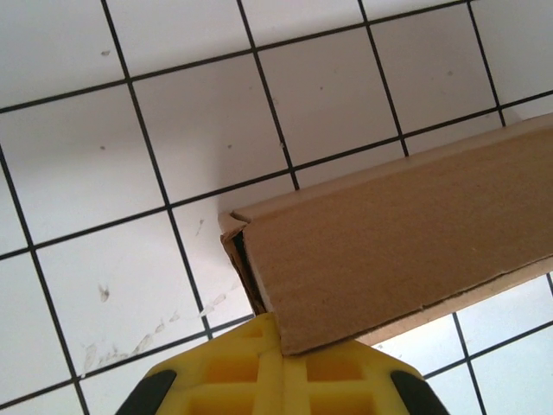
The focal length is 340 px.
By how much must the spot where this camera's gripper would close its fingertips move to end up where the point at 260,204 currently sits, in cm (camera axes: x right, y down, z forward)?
(-1.2, -3.8, 17.0)

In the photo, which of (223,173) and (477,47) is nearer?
(223,173)

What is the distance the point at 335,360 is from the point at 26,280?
25.7 centimetres

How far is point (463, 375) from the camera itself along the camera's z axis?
29.2cm

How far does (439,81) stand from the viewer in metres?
0.295

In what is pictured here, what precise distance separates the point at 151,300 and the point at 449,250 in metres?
0.224

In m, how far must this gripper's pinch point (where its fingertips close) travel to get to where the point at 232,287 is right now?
0.176

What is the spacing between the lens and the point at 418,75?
11.50 inches

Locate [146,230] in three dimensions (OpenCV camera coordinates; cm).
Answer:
(-9.6, 1.6, 25.6)

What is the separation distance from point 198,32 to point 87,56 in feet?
0.276

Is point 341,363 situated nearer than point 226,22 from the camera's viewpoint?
Yes

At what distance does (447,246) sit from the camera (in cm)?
8.9

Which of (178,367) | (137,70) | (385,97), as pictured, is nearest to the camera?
(178,367)

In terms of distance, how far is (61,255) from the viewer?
0.246 meters

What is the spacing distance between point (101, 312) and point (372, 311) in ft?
0.772

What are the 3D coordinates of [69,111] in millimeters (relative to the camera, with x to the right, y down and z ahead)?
(-151, -72, 249)

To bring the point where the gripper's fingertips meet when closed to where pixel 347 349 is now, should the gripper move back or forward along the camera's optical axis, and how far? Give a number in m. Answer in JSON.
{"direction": "back", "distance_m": 0.021}

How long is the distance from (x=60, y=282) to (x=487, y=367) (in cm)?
35.6

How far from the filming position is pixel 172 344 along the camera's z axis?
0.256 meters

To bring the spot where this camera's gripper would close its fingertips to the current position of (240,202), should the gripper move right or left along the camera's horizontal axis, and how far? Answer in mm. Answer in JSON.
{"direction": "left", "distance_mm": 28}

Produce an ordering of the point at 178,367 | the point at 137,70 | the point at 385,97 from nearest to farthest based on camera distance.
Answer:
the point at 178,367 → the point at 137,70 → the point at 385,97

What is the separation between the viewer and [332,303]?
0.079m

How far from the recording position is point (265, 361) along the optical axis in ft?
0.223

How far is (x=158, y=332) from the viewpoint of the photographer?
255mm

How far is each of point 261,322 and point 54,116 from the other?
0.246m

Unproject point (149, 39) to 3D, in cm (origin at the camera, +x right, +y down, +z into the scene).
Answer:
(-9.5, -13.0, 25.9)

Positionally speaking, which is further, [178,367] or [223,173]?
[223,173]
